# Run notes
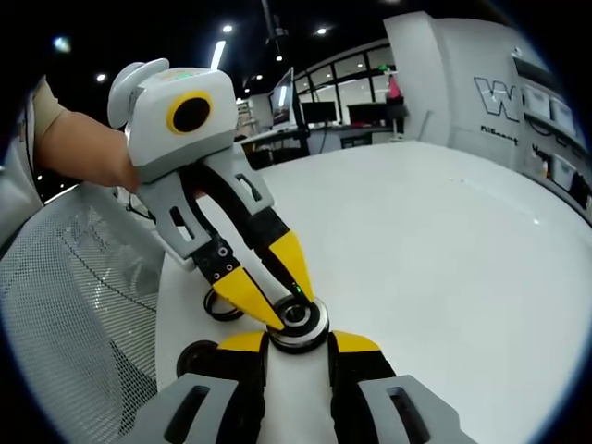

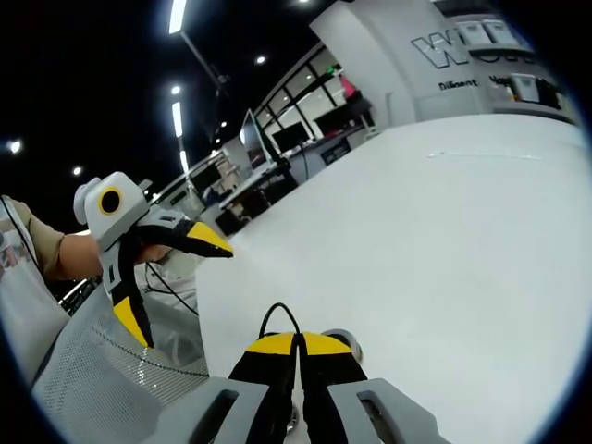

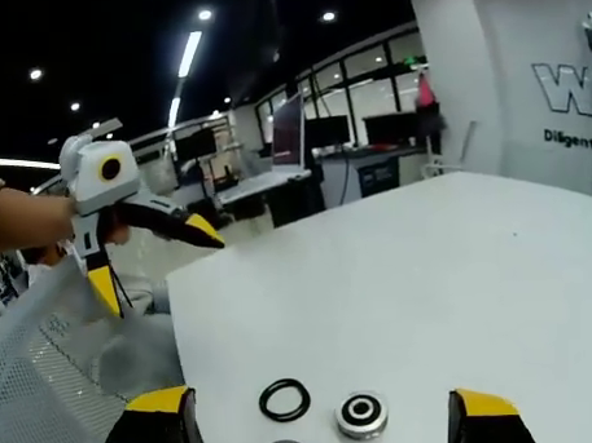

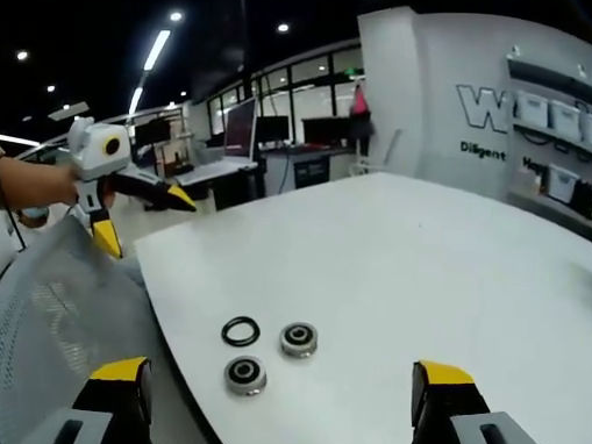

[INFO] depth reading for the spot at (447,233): 51.6 centimeters
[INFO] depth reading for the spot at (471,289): 32.2 centimeters
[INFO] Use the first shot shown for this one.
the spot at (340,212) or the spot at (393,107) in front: The spot at (340,212)
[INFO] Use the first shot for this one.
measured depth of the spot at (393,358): 9.7 centimeters
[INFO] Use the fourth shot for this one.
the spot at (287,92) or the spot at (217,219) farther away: The spot at (287,92)
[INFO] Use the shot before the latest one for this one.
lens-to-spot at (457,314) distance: 26.5 centimeters
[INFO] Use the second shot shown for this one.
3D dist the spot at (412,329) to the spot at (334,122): 311.7 centimeters
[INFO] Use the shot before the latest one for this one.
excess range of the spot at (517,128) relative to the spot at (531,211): 111.3 centimeters
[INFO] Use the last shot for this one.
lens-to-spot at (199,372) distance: 21.4 centimeters
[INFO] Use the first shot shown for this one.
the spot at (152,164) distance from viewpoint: 8.1 centimeters
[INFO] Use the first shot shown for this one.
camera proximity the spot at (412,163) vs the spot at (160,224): The spot at (160,224)
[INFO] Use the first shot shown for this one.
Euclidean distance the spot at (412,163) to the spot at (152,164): 58.3 centimeters
